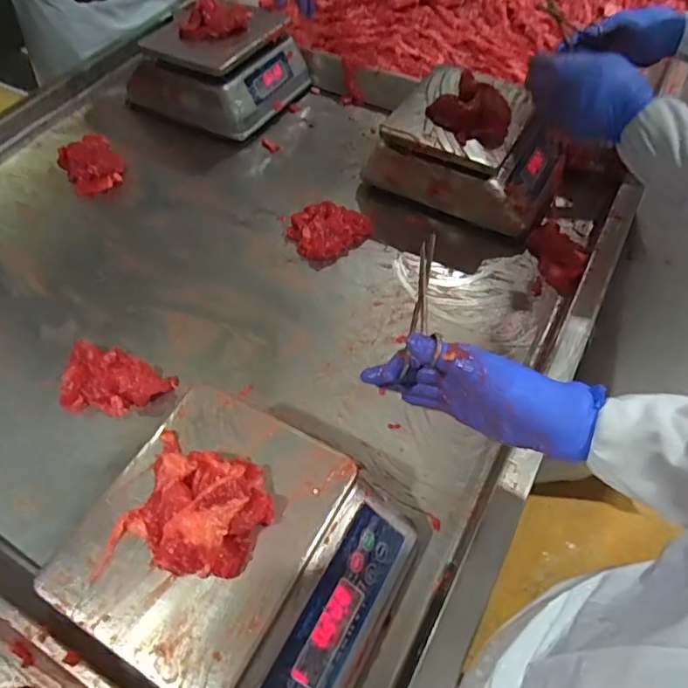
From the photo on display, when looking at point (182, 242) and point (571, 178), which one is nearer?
point (182, 242)

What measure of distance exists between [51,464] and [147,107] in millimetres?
693

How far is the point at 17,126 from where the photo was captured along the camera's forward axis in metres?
0.979

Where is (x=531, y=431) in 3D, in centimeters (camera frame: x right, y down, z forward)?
(14.1, 6.6, 40.5)

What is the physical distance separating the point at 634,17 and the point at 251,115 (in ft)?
2.011

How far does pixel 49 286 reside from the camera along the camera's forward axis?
2.577ft

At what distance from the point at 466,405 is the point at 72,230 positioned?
2.299 ft

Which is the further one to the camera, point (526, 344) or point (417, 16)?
point (417, 16)

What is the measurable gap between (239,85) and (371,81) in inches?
9.95

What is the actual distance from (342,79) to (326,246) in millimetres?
444

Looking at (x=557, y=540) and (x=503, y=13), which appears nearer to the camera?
(x=503, y=13)

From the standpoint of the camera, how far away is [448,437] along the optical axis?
0.626 meters

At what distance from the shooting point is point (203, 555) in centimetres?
42.2

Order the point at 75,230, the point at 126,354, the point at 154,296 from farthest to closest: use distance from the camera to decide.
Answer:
the point at 75,230
the point at 154,296
the point at 126,354

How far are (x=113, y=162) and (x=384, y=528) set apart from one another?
74.3cm

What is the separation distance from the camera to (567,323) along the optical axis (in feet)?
2.226

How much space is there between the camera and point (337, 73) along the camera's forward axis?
1030mm

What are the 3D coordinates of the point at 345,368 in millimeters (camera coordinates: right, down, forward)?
(2, 32, 684)

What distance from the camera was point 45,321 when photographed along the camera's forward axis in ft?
2.470

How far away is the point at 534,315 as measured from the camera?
0.729 metres

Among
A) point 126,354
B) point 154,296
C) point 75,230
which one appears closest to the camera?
point 126,354

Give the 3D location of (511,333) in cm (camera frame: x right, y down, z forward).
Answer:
(22.1, -1.4, 71.1)

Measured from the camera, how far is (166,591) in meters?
0.426
